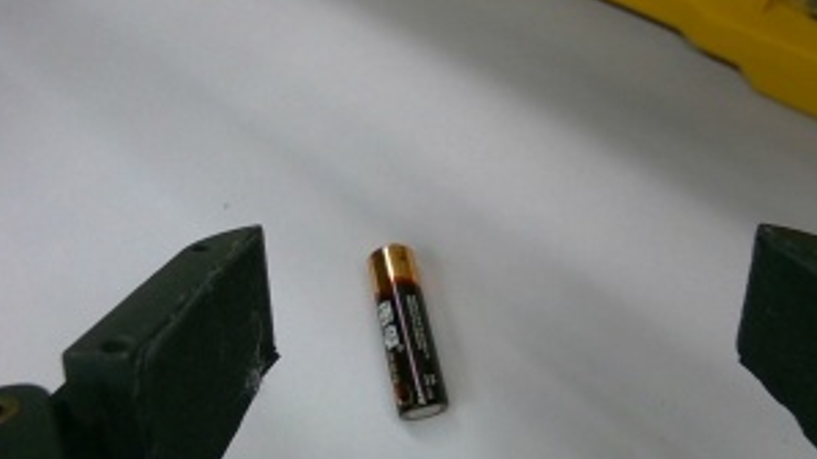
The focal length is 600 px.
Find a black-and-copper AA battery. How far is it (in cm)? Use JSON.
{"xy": [408, 331], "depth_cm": 16.3}
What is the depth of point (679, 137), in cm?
20.0
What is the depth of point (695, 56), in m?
0.218
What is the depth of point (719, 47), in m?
0.203
